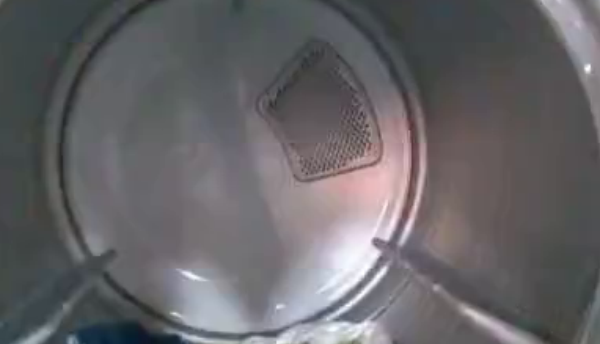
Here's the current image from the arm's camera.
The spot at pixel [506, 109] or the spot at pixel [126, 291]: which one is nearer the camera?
The spot at pixel [506, 109].

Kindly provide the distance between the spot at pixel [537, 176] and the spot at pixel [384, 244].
Approx. 41 mm.

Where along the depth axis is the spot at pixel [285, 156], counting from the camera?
Approx. 108 mm.

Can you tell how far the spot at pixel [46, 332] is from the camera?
Approx. 69 mm.

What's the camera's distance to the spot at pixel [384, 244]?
Approx. 108 mm.

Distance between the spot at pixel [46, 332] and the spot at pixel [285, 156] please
Approx. 57 mm.

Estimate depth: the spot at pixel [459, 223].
Approx. 92 mm.

